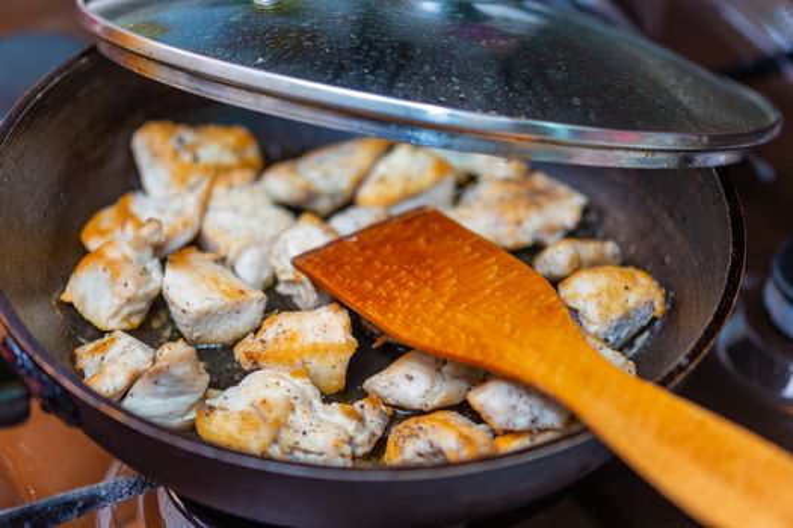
Question: What distance is there between the browned chicken chunk at (290, 420) and point (91, 281) (centimetres)? Use a full sentence.
Answer: In the real scene, the browned chicken chunk at (290, 420) and point (91, 281) are separated by 12.3 centimeters, point to point.

Question: Camera-to-lid metal rim at (419, 136) range (centimetres)? Use a full sentence.
Answer: Measured from the camera, the lid metal rim at (419, 136) is 48.6 centimeters away.

Question: Between point (401, 9) and the lid metal rim at (419, 136), what's the distance (centimetres)? Use a full sentence.
Answer: The vector from point (401, 9) to the lid metal rim at (419, 136) has a length of 7.4 centimeters.

Question: Is point (755, 242) out past 100 centimeters from the camera?
Answer: no

Question: Can you tell how far the browned chicken chunk at (290, 420) is from the camera (centimetres)? Use a full sentence.
Answer: The browned chicken chunk at (290, 420) has a depth from the camera of 51.3 centimeters.

Question: From the camera, how far is point (401, 9) (centimetres)? Use a full sentence.
Answer: In this image, the depth of point (401, 9) is roughly 53.4 centimeters.

Question: How far into the scene is point (538, 323), counting from the camera (centimetres)? Tell me briefly.
Answer: The picture puts point (538, 323) at a depth of 51.9 centimeters.

